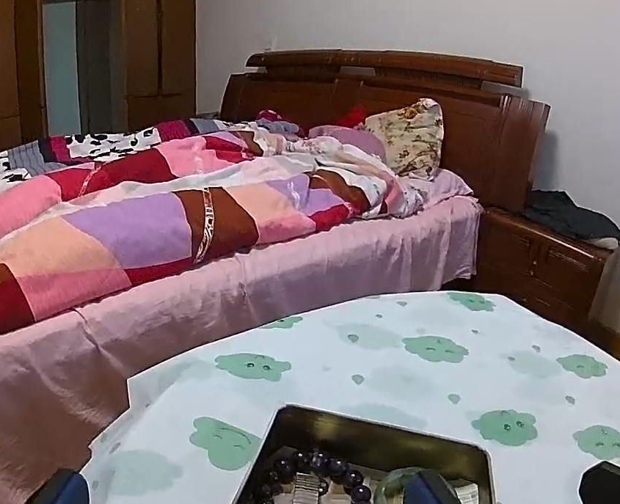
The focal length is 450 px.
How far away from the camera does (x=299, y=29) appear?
2638 mm

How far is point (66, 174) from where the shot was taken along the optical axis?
1.048 m

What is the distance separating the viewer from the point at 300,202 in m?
1.261

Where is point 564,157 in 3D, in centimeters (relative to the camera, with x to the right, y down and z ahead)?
(110.9, -46.5, 172.7)

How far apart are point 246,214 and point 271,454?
0.848 metres

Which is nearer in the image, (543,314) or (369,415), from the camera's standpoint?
(369,415)

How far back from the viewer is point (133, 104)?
3.084 meters

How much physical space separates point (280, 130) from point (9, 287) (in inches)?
66.39

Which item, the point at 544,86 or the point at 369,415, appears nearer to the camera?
the point at 369,415

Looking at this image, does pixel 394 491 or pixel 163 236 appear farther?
pixel 163 236

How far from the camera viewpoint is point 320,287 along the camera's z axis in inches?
44.44

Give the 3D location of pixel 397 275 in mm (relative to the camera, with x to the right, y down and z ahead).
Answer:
(263, 65, 1350)

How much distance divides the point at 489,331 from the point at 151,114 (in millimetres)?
3304

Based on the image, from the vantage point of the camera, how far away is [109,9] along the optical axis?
2.843 meters

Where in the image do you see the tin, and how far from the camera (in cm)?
(379, 433), 27.8 cm

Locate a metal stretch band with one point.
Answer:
(306, 503)

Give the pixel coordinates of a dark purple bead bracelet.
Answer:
(313,466)

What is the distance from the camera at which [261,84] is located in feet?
8.855

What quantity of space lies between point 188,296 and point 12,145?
8.579 ft

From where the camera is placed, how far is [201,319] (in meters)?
0.887
